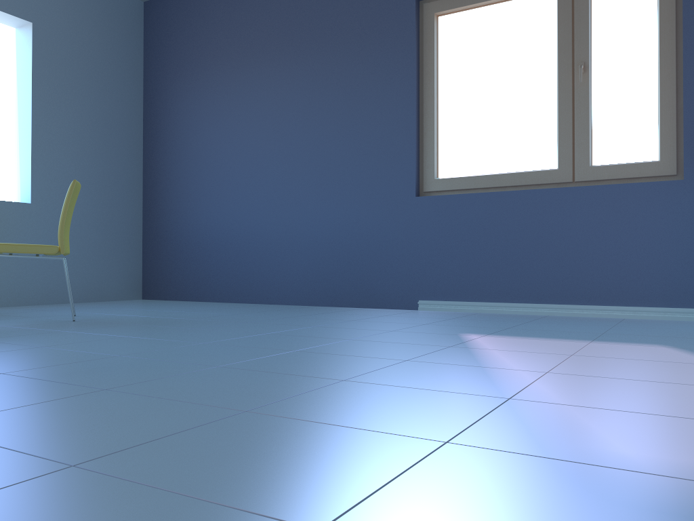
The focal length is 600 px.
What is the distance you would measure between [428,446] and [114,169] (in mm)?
4490

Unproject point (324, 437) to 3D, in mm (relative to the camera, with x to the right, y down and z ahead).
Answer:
(-34, 274, 933)

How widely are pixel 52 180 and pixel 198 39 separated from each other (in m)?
1.56

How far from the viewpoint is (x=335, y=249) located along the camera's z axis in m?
4.08

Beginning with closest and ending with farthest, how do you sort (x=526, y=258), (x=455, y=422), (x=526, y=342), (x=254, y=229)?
(x=455, y=422) → (x=526, y=342) → (x=526, y=258) → (x=254, y=229)

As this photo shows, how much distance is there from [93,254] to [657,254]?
387 cm

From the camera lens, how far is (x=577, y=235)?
3.30m

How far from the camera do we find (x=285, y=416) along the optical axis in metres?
1.06

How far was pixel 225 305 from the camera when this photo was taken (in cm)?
423

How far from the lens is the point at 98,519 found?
62 cm

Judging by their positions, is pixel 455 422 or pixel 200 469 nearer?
pixel 200 469

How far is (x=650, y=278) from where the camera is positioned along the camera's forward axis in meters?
3.11

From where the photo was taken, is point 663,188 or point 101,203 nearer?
point 663,188

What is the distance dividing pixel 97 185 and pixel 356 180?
2.10 meters

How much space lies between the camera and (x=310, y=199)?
4.18 metres

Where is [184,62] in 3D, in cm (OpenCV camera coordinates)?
(-131, -159, 481)

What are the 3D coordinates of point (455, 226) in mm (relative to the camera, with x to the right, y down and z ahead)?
(657, -208, 3653)

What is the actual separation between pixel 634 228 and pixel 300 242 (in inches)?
83.7

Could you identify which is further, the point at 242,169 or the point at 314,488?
the point at 242,169

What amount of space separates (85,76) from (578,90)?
139 inches

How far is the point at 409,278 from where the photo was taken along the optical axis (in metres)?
3.80

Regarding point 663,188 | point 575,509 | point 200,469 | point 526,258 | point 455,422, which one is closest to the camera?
point 575,509

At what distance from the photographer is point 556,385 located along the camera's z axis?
1346mm
